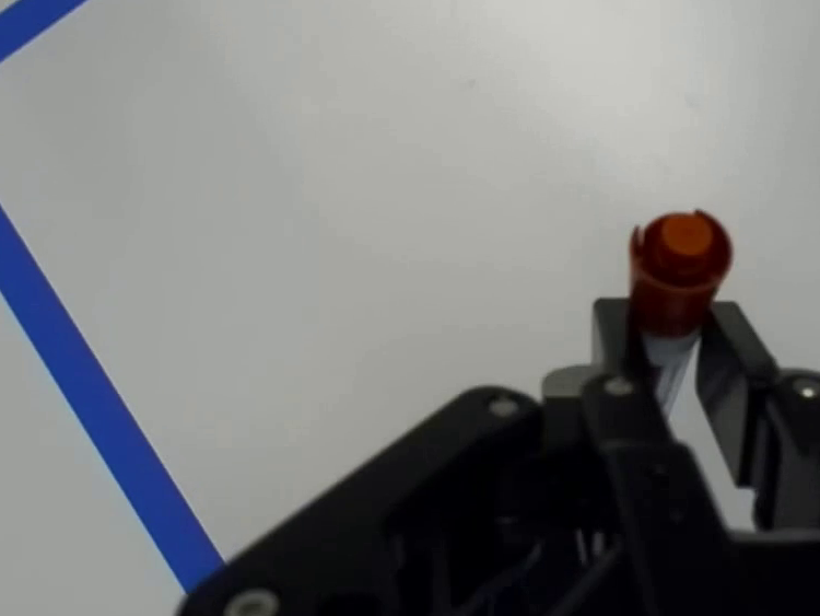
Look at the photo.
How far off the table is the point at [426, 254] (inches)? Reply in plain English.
Its height is 0.0in.
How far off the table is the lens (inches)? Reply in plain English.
It's 15.4in up.
